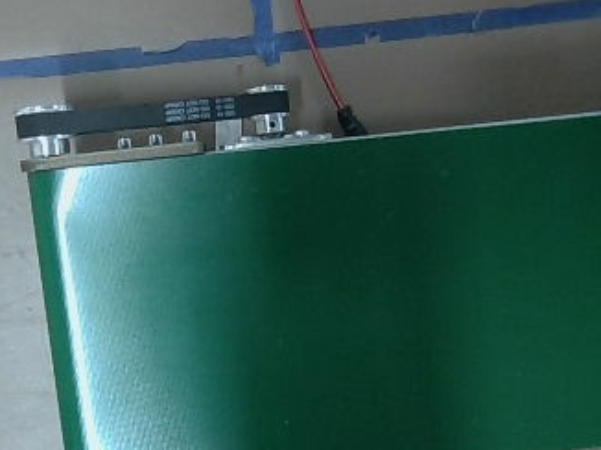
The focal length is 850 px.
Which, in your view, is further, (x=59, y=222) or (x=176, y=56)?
(x=176, y=56)

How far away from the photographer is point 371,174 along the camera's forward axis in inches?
14.97

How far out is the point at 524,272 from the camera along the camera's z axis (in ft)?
1.285

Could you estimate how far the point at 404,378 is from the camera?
0.391 meters

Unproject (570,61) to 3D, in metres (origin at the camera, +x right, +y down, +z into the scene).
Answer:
(0.134, -0.081, 0.456)

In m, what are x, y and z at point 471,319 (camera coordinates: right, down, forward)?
(0.075, 0.043, 0.391)

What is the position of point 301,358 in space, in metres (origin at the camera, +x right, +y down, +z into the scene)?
(0.001, 0.060, 0.385)

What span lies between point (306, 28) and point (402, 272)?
5.41 inches

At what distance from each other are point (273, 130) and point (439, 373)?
134 millimetres

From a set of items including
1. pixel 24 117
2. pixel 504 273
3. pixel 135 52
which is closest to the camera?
pixel 24 117

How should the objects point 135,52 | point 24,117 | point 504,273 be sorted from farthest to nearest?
point 135,52
point 504,273
point 24,117

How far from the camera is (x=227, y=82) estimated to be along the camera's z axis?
17.31 inches

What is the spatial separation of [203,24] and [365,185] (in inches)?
4.97

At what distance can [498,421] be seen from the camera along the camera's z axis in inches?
15.61

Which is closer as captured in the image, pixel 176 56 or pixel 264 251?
pixel 264 251

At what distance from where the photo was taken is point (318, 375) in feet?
1.268

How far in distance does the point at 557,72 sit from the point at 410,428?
0.196 metres

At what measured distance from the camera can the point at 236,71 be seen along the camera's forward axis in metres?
0.440

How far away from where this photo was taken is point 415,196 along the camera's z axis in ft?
1.257

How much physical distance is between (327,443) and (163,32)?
0.715ft

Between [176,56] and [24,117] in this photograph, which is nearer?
[24,117]

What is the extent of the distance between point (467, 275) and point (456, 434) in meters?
0.073

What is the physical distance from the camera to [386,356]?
0.389m
